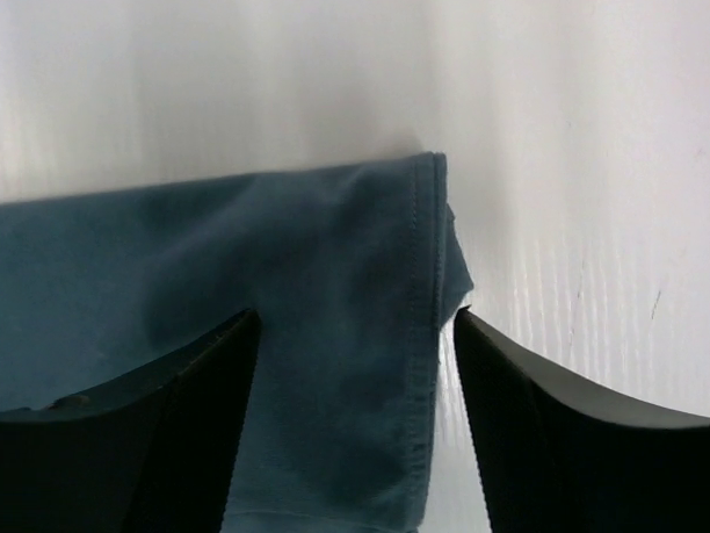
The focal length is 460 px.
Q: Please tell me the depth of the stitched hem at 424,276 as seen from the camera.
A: 14.4 cm
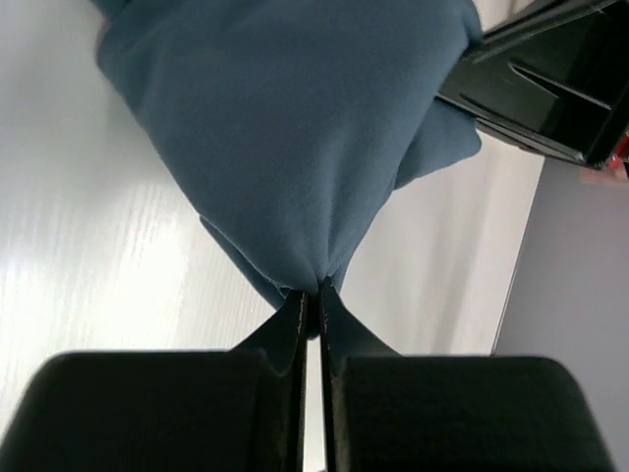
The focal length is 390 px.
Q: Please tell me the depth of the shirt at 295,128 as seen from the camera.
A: 13.0 cm
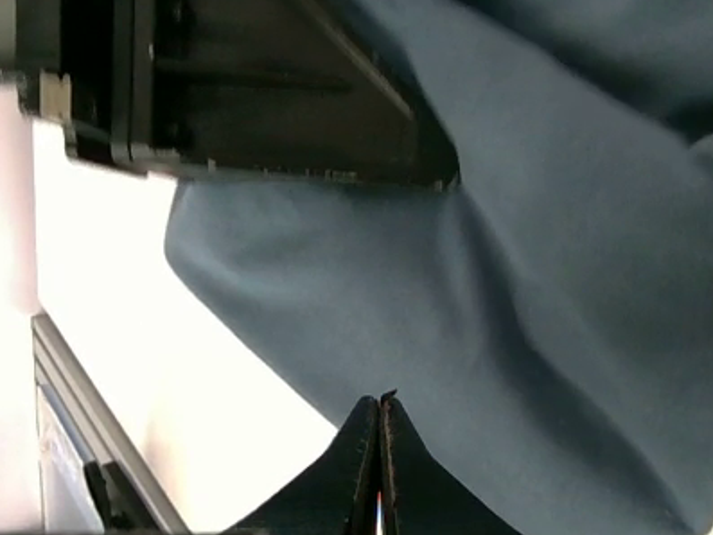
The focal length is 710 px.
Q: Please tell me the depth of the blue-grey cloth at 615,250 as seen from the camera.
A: 17.2 cm
